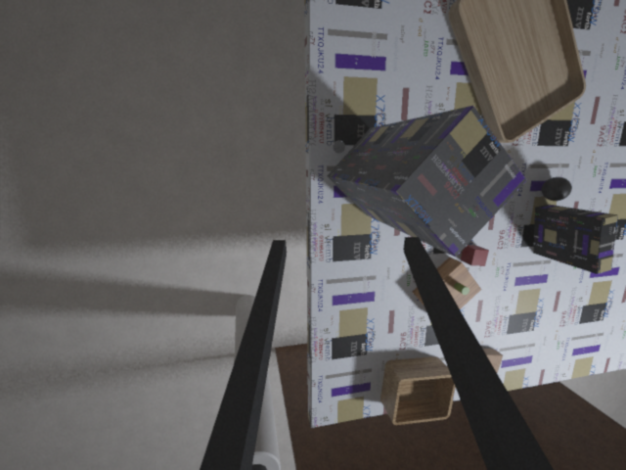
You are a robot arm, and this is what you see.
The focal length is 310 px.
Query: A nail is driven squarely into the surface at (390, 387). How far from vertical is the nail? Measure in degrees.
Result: 90°.
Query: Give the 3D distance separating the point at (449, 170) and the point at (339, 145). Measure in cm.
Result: 22.8cm.
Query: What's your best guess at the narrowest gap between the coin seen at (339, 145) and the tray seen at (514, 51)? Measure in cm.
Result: 22.7cm.
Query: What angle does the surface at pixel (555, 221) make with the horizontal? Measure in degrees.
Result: 90°.
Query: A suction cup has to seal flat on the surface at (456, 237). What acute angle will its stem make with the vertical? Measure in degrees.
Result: 0°.
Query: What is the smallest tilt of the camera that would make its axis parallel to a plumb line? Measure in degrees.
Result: 19°.
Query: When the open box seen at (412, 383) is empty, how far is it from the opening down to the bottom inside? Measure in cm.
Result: 4.9cm.
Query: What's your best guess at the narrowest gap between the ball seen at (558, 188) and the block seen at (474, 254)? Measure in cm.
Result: 14.3cm.
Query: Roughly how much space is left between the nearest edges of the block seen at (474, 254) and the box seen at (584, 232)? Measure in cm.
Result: 12.2cm.
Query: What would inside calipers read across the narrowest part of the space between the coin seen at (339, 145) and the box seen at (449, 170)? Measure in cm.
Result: 0.7cm.
